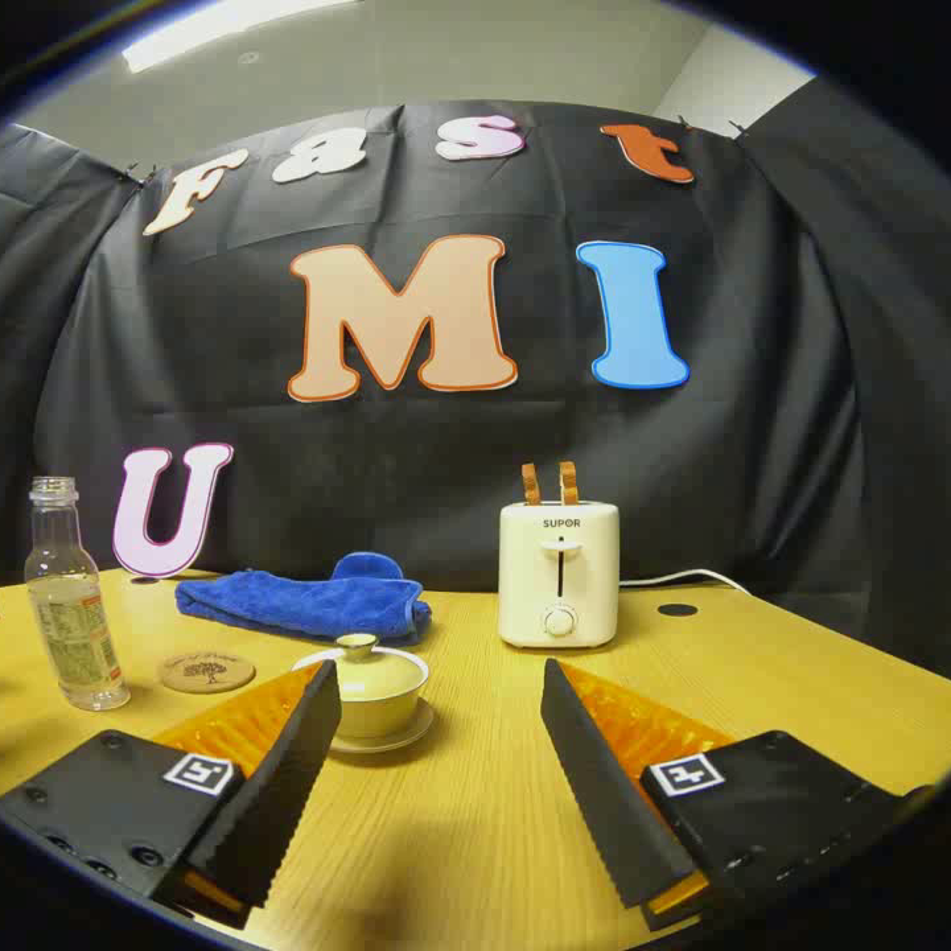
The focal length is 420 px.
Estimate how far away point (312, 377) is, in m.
0.680
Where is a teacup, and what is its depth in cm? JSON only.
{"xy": [374, 687], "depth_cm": 22.1}
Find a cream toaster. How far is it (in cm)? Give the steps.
Position in the image: (558, 575)
Endpoints: (498, 556), (620, 556)
Apparent size = 620 − 498 = 122 px
Real size ≈ 12.6 cm
Distance = focal length × real size / apparent size = 420 × 12.6 / 122 = 43.4 cm
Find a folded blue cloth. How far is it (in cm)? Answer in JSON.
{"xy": [304, 601], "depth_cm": 49.0}
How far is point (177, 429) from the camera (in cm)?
72.3
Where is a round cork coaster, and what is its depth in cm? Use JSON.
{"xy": [208, 671], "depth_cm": 31.4}
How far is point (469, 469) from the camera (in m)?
0.681
